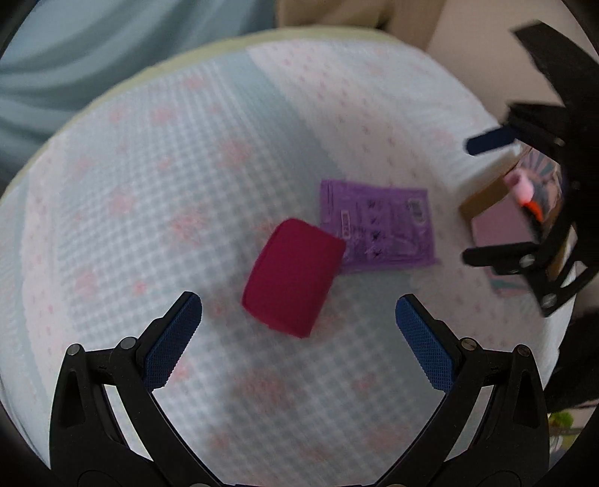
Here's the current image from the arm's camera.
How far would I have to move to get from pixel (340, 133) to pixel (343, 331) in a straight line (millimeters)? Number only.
268
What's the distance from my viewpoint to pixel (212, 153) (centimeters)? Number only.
28.4
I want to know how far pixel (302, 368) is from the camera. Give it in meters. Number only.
0.204
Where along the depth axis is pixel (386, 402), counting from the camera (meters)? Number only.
0.191
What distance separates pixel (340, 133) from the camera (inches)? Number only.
12.5
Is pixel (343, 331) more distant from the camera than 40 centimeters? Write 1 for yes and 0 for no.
0
